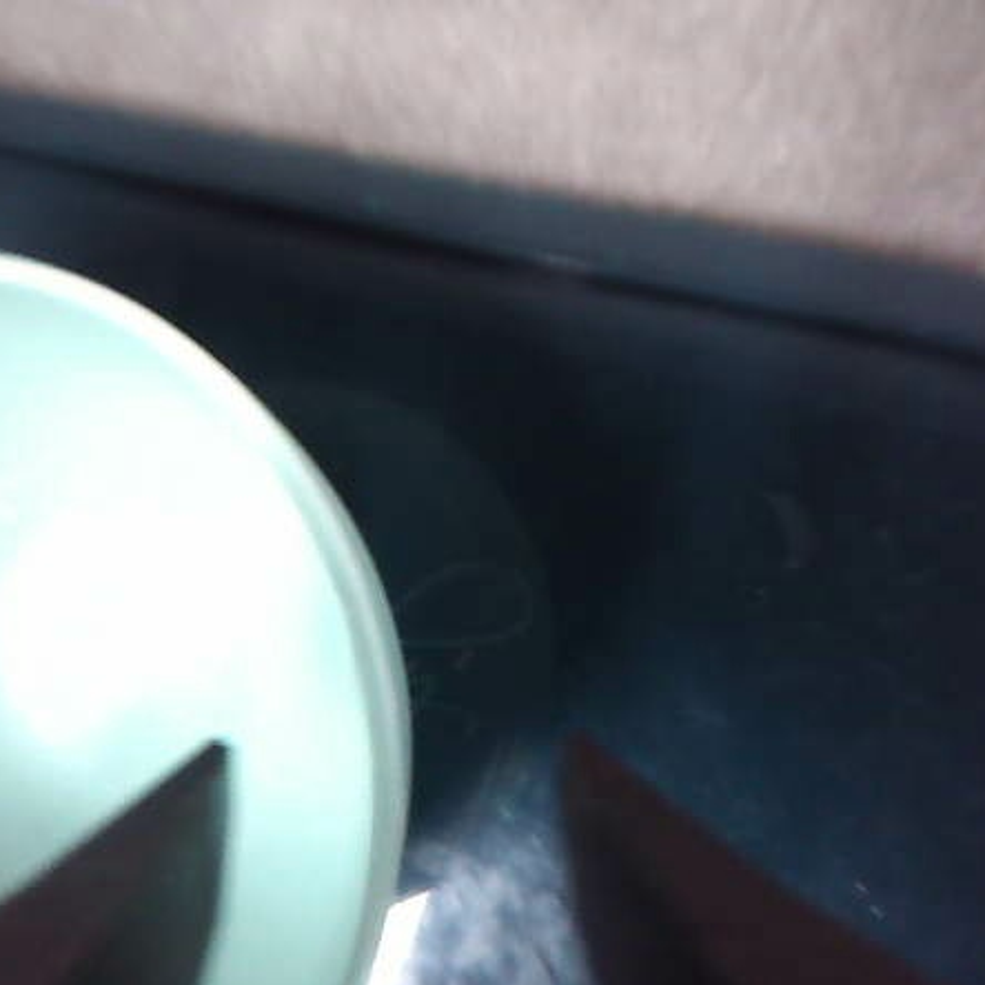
required lateral move for the black tray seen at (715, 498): right
hand-cam up/down offset from the gripper's centerline to the black tray (inches): up 1
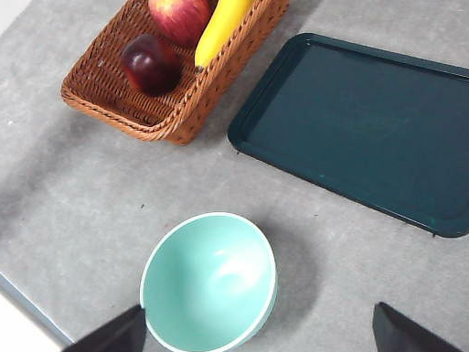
required lateral move for the dark teal tray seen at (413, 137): right
